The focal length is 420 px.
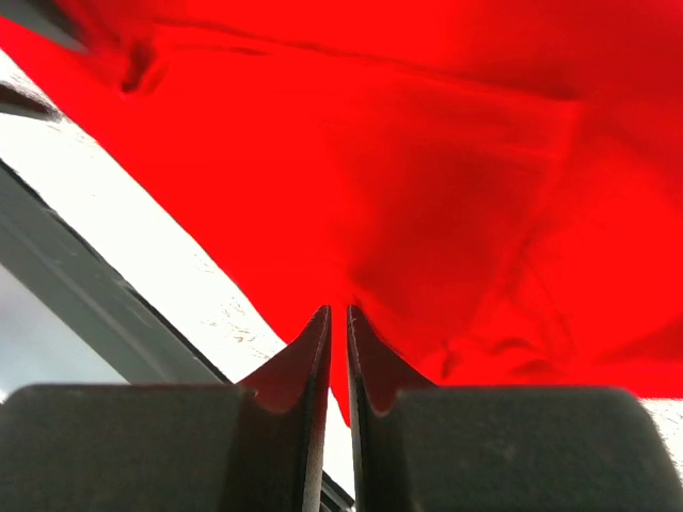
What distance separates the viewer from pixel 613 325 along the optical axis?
6.07 inches

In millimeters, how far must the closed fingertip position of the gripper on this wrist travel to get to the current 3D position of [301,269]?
64

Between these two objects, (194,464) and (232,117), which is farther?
(232,117)

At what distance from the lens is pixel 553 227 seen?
5.80 inches

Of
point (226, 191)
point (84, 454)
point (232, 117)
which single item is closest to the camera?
point (84, 454)

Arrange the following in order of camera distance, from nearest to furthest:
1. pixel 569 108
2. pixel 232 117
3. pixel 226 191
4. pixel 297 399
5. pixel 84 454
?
pixel 84 454 → pixel 297 399 → pixel 569 108 → pixel 232 117 → pixel 226 191

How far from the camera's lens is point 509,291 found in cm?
16.5

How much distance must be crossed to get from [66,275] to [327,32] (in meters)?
0.291

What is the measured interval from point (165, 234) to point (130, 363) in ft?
0.579

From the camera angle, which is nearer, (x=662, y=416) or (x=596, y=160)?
(x=662, y=416)

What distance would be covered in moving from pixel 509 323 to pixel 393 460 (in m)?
0.140

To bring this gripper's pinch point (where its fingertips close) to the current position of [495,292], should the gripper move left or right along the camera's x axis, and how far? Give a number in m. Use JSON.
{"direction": "right", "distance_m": 0.063}

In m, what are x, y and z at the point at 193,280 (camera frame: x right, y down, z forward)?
(-0.091, 0.012, 0.256)

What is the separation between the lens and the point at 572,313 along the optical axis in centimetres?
15.9

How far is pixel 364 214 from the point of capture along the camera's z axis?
0.174m

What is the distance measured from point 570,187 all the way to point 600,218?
1.5cm

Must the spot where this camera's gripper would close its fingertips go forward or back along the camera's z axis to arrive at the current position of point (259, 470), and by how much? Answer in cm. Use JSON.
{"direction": "back", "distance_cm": 9.4}

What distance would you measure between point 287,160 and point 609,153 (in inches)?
4.63

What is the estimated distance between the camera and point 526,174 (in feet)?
0.461

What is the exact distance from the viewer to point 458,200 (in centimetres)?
15.5

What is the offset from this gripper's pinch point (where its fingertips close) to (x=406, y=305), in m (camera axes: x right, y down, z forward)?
(0.030, 0.001, 0.041)

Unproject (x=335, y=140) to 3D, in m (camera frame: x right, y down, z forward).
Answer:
(-0.002, -0.047, 0.165)

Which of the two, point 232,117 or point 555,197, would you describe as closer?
point 555,197

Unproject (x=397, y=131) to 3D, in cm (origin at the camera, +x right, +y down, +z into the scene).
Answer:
(2.0, -4.7, 15.2)

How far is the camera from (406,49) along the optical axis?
13.6 cm

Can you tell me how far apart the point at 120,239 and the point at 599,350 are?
10.52 inches

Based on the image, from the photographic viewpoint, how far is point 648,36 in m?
0.109
